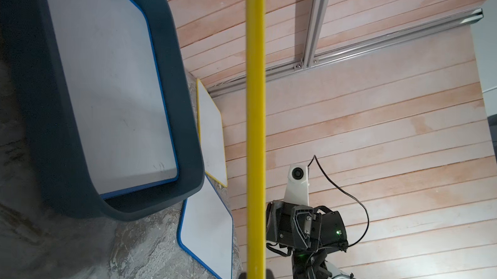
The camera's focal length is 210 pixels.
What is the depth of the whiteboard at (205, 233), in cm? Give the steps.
Physical span ≈ 21.1 cm
Edges: (204, 266), (207, 177)
Apparent span = √((207 - 204)² + (266 - 177)²) = 89 px
Depth = focal length × physical span / apparent span = 210 × 21.1 / 89 = 49.8 cm
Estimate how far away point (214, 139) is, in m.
0.700
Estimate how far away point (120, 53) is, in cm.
30.4
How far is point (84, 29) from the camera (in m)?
0.252
